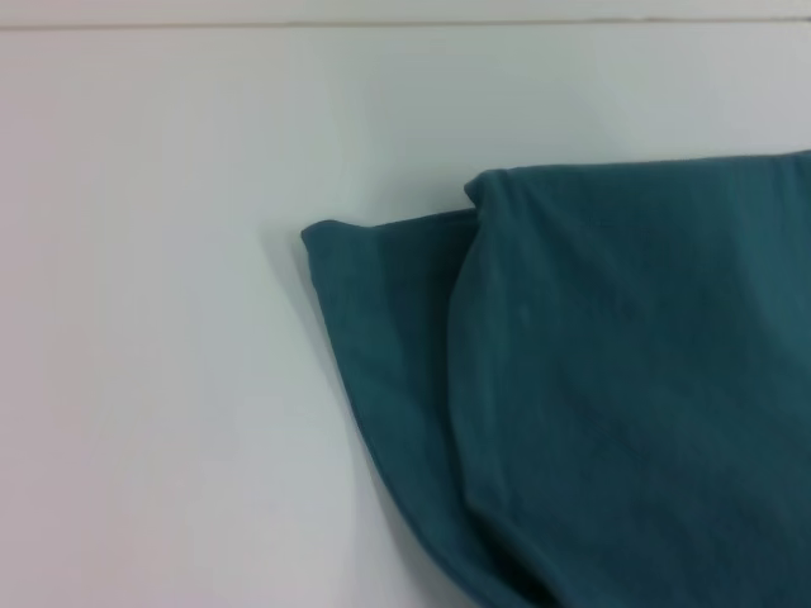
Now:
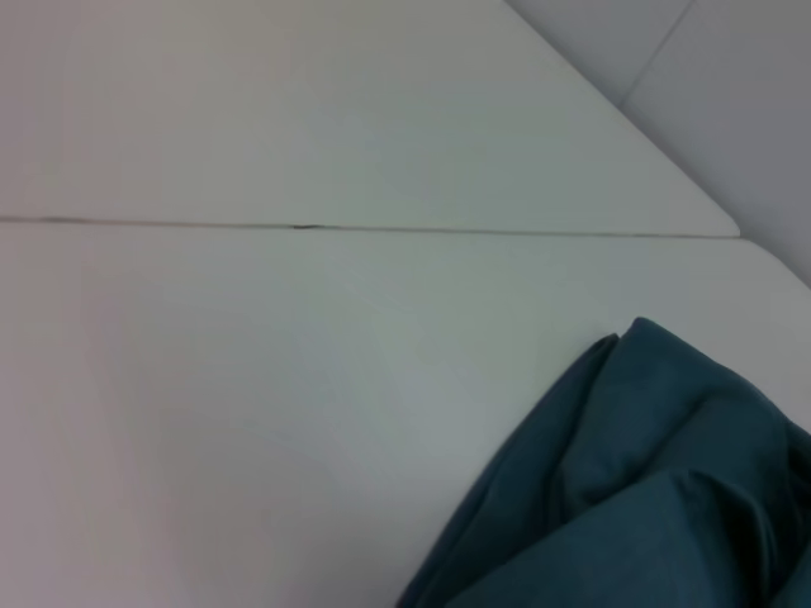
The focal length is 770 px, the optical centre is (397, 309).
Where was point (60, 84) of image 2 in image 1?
out of view
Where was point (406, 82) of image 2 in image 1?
out of view
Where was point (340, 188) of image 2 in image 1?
out of view
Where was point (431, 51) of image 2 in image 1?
out of view
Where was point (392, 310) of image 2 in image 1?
out of view
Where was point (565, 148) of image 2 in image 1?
out of view
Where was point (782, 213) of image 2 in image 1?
out of view
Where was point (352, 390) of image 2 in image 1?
out of view
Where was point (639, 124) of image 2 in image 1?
out of view
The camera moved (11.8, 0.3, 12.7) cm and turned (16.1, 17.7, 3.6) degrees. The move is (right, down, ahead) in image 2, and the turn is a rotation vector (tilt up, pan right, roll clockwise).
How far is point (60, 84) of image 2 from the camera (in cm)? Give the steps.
In image 1: out of view, so can't triangulate
Estimated depth ≈ 35.2 cm
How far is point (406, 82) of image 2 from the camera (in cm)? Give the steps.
In image 1: out of view, so can't triangulate
Estimated depth ≈ 55.6 cm
